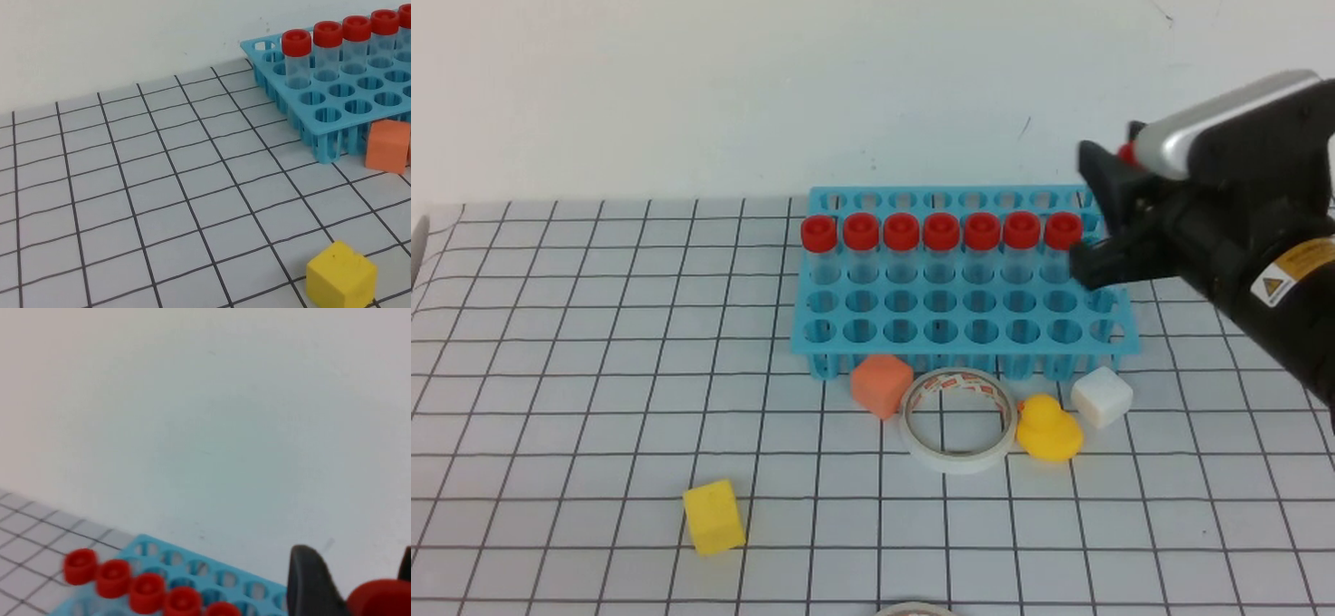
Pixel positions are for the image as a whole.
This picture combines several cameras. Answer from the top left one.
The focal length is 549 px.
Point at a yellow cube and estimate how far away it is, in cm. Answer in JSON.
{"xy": [343, 275], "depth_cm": 36.3}
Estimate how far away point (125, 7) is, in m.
0.60
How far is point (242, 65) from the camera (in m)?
0.68
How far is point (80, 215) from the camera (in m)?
0.47
